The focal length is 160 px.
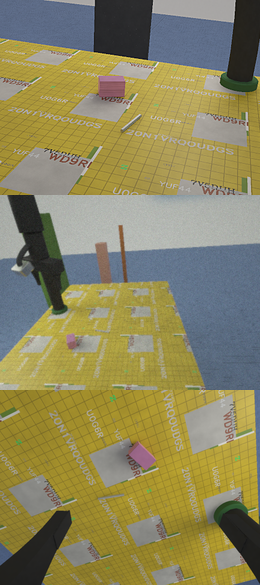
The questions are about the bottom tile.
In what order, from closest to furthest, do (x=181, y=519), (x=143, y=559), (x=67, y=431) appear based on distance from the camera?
(x=67, y=431)
(x=181, y=519)
(x=143, y=559)

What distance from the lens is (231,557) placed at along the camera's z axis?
0.559 meters

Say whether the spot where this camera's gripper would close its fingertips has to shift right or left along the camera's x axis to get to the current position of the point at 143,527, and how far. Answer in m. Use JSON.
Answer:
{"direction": "right", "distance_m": 0.032}

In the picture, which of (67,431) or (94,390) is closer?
(94,390)

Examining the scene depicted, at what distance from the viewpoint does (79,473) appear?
15.69 inches

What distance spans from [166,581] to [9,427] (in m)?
0.690

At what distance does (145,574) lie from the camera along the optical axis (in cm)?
58.4

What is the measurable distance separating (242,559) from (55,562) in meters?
0.662

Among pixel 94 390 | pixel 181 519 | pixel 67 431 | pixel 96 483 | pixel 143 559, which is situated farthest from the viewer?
pixel 143 559

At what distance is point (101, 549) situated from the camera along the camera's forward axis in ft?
1.701

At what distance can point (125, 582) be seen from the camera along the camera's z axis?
599mm

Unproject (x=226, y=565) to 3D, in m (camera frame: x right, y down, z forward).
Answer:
(0.355, 0.288, 0.577)

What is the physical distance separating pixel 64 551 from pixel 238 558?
1.989 ft

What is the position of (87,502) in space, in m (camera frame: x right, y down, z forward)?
(-0.117, 0.041, 0.437)

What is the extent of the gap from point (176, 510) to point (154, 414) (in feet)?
0.885

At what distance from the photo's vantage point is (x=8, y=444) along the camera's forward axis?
0.361m

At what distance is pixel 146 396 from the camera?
0.329m

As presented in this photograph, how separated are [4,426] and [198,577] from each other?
2.514 feet

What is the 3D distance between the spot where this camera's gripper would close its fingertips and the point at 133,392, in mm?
315

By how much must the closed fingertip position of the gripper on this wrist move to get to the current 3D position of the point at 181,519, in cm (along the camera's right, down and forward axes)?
(14.6, 7.7, 38.0)

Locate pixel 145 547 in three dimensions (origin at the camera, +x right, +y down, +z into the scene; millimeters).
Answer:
(52, 198, 521)

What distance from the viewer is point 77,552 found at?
52.2 cm

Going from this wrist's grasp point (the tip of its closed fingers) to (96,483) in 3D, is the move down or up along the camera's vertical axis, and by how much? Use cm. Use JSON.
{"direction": "up", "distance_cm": 3.0}

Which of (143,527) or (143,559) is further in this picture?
(143,559)

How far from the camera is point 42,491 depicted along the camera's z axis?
16.45 inches

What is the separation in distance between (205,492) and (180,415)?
21.7 cm

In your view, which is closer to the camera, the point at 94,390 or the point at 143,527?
the point at 94,390
